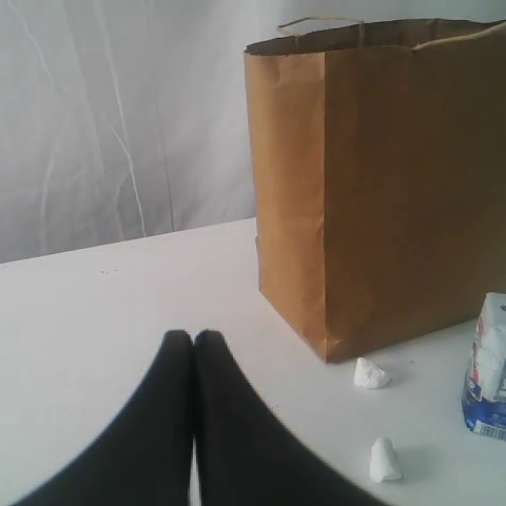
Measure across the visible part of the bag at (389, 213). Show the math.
Actual span ≈ 29.7 cm
Opposite edges: (384, 23), (393, 342)
Span in the image = √((393 − 384)² + (342 − 23)²) = 319 px
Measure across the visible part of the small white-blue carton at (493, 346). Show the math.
Actual span ≈ 10.3 cm
Opposite edges: (493, 293), (493, 436)
Span in the image = 436 − 293 = 143 px
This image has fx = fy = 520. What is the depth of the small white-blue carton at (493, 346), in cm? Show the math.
Distance from the camera = focal length × actual span / span in the image = 520 × 10.3 / 143 = 37.5 cm
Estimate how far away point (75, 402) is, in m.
0.451
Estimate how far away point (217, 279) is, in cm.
61.5
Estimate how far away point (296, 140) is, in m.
0.399
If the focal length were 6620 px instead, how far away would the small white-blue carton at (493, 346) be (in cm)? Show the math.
Distance from the camera = focal length × actual span / span in the image = 6620 × 10.3 / 143 = 476.8 cm
